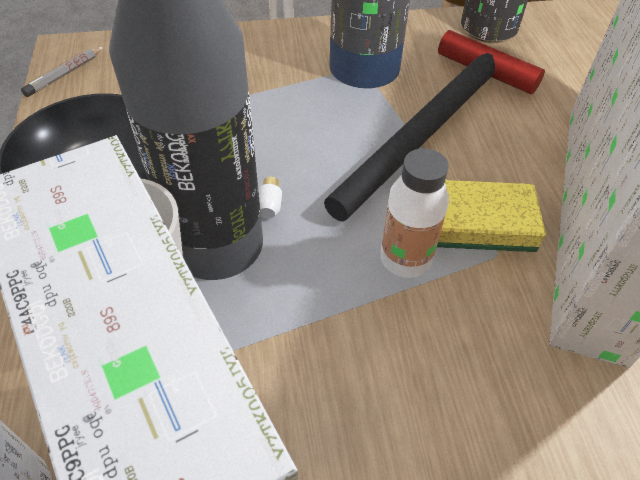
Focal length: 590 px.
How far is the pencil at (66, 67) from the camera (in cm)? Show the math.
True size ≈ 9.7 cm
Edge pixels: (23, 93), (101, 48)
Apparent size = sqrt((101 - 23)^2 + (93 - 48)^2) = 90 px
Distance from the camera = focal length * true size / apparent size = 590 * 9.7 / 90 = 63.6 cm
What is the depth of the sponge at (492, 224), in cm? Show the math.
True size ≈ 5.8 cm
Edge pixels: (491, 249), (494, 182)
Apparent size = sqrt((494 - 491)^2 + (249 - 182)^2) = 67 px
Distance from the camera = focal length * true size / apparent size = 590 * 5.8 / 67 = 51.1 cm
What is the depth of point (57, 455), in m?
0.175
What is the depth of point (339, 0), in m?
0.554
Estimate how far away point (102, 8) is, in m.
2.143
